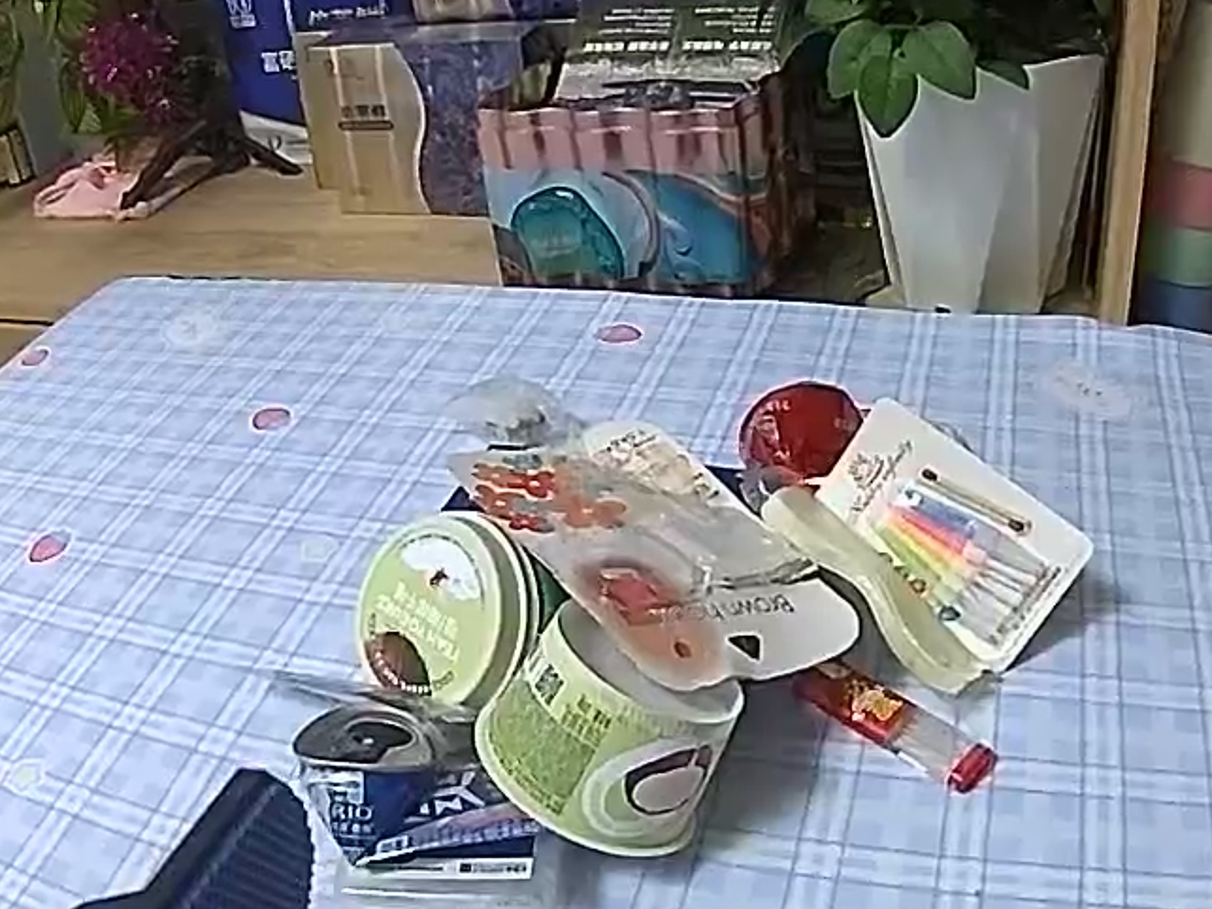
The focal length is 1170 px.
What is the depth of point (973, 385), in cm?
66.9
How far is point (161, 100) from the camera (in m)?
1.065
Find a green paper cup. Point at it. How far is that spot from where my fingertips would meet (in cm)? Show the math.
Where the fingertips would meet: pixel (790, 780), depth ≈ 12.9 cm
Green paper cup: pixel (615, 760), depth ≈ 36.0 cm
Ahead = object depth - fingertip depth = 36.0 - 12.9 = 23.1 cm
Right of the fingertips ≈ -5.4 cm
Down from the fingertips ≈ 5.9 cm
Straight-line distance = √(ahead² + right² + down²) = √(23.1² + (-5.4)² + 5.9²) = 24.4 cm
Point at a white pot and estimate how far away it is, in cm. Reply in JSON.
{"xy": [982, 181], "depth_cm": 71.5}
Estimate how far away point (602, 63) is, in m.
0.859
